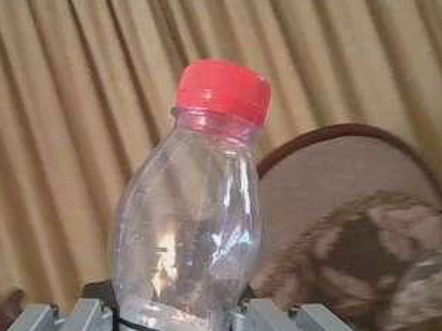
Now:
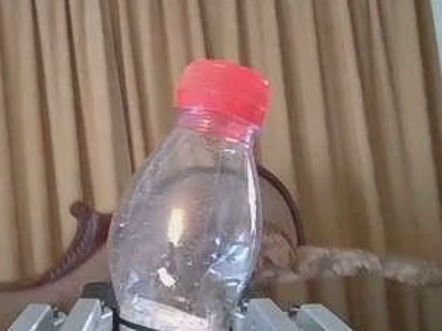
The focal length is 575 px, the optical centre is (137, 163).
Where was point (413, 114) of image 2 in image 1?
out of view
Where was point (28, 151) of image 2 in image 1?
[103, 168]
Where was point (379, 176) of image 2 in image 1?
out of view
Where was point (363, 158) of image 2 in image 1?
out of view
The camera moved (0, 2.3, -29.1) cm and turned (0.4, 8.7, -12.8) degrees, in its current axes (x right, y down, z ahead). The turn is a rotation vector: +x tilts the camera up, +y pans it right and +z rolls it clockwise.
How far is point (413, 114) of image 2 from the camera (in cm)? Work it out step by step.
Same point in image 1: out of view, so can't triangulate
Depth by eye ≈ 267.8 cm
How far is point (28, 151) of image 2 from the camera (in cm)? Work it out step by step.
Same point in image 1: (103, 168)
Lens distortion: small
Corrected for the turn = (103, 168) rotated by (-0.4, -8.7, 12.8) degrees = (14, 154)
Disparity in x = 14 − 28 = -14 px
Pixels from centre = 14 − 137 = -123 px
Depth = (focal length × move right − pixels from centre × move ahead) / disparity = (575 × 0 − (-123) × (-29.1)) / (-14) = (0 − 3579.3) / (-14) = -3579.3 / (-14) = 255.7 cm
